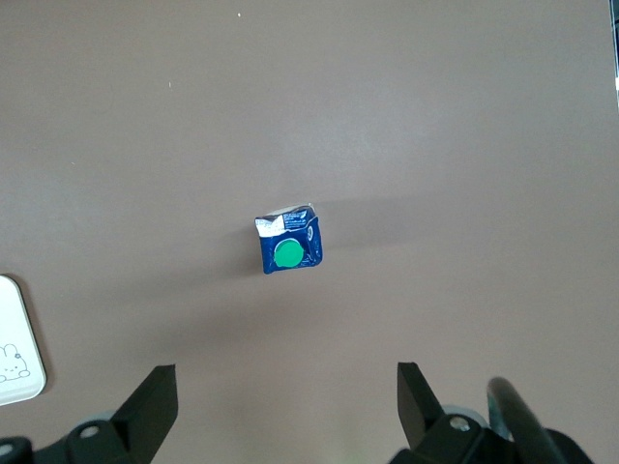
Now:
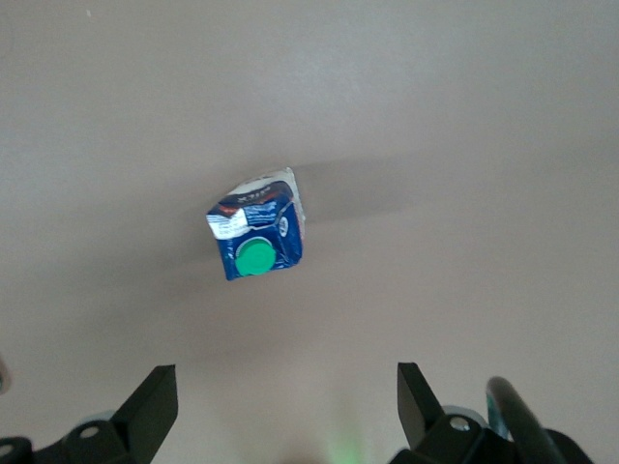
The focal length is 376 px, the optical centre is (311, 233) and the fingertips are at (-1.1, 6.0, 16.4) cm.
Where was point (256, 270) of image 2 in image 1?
[288, 263]
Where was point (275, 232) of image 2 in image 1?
[304, 234]
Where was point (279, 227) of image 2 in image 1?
[307, 232]
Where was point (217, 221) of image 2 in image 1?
[262, 224]
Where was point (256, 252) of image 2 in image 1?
[290, 249]
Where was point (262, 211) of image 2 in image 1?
[296, 217]
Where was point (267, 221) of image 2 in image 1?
[299, 226]
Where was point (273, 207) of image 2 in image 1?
[304, 215]
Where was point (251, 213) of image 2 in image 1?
[288, 219]
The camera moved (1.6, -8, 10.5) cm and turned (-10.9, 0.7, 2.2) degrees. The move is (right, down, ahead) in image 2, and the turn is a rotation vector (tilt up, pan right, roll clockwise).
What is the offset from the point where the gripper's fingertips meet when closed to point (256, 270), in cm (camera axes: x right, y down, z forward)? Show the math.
In image 1: (288, 263)
Lens distortion: small
Without the rotation = (288, 263) rotated by (10.9, -0.7, -2.2) degrees = (283, 192)
Shift in y = 192 - 270 = -78 px
Pixels from centre = 192 - 233 = -41 px
Depth = (focal length * move down - pixels from centre * move ahead) / shift = (376 * (-8) - (-41) * 10.5) / (-78) = (-3008 - (-430.5)) / (-78) = -2577.5 / (-78) = 33.0 cm
Right of the camera = (x - centre x) * depth / focal length = (256 - 311) * 33.0 / 376 = -4.8 cm
Down from the camera = (y - centre y) * depth / focal length = (270 - 233) * 33.0 / 376 = 3.2 cm
Offset = (right, down, depth) - fingertips = (-4.8, 3.2, 33.0) - (-1.1, 6.0, 16.4) = (-3.7, -2.8, 16.6) cm
Between the fingers? no
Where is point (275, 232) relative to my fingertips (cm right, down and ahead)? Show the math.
In image 1: (304, 234)
Lens distortion: small
Without the rotation = (304, 234) rotated by (10.9, -0.7, -2.2) degrees = (298, 162)
Shift in y = 162 - 232 = -70 px
Pixels from centre = 162 - 233 = -71 px
Depth = (focal length * move down - pixels from centre * move ahead) / shift = (376 * (-8) - (-71) * 10.5) / (-70) = (-3008 - (-745.5)) / (-70) = -2262.5 / (-70) = 32.3 cm
Right of the camera = (x - centre x) * depth / focal length = (275 - 311) * 32.3 / 376 = -3.1 cm
Down from the camera = (y - centre y) * depth / focal length = (232 - 233) * 32.3 / 376 = -0.1 cm
Offset = (right, down, depth) - fingertips = (-3.1, -0.1, 32.3) - (-1.1, 6.0, 16.4) = (-2.0, -6.1, 15.9) cm
Between the fingers? no
